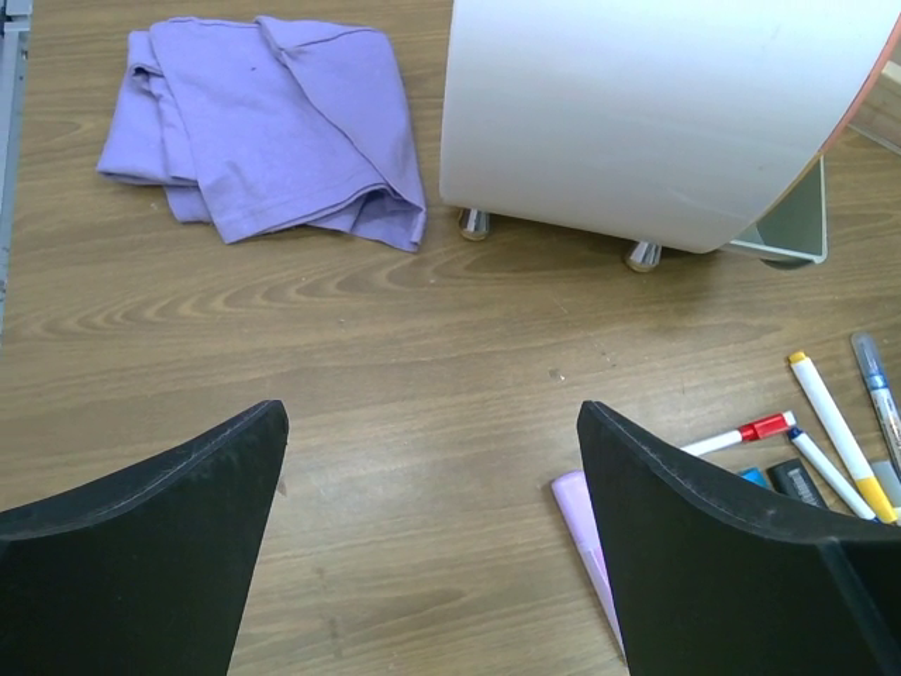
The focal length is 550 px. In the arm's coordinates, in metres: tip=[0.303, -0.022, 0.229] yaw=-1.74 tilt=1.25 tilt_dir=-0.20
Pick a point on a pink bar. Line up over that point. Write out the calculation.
Pink bar: pixel (570, 489)
Where the gripper would land: (419, 498)
Gap right in the picture ~ 0.093 m
Gap up in the picture ~ 0.004 m
Picture right, in the arm's axes = (cos(yaw), sin(yaw)) = (cos(-1.74), sin(-1.74)) = (-0.168, -0.986)
Picture up, in the arm's axes = (-sin(yaw), cos(yaw)) = (0.986, -0.168)
Move = gap right * picture right + gap up * picture up = 0.093 * (-0.168, -0.986) + 0.004 * (0.986, -0.168) = (-0.012, -0.092) m
Target = tip + move = (0.303, -0.022) + (-0.012, -0.092) = (0.291, -0.114) m
Distance to move = sqrt((-0.012)**2 + (-0.092)**2) = 0.093 m
Lined up before moving (within 0.02 m)? 0.093 >= 0.02, so no
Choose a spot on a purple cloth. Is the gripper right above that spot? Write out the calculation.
Purple cloth: pixel (271, 123)
Where the gripper would land: (419, 498)
Gap right in the picture ~ -0.109 m
Gap up in the picture ~ 0.251 m
Picture right, in the arm's axes = (cos(yaw), sin(yaw)) = (cos(-1.74), sin(-1.74)) = (-0.168, -0.986)
Picture up, in the arm's axes = (-sin(yaw), cos(yaw)) = (0.986, -0.168)
Move = gap right * picture right + gap up * picture up = -0.109 * (-0.168, -0.986) + 0.251 * (0.986, -0.168) = (0.266, 0.065) m
Target = tip + move = (0.303, -0.022) + (0.266, 0.065) = (0.569, 0.043) m
Distance to move = sqrt(0.266**2 + 0.065**2) = 0.274 m
Lined up (within 0.02 m)? 0.274 >= 0.02, so no
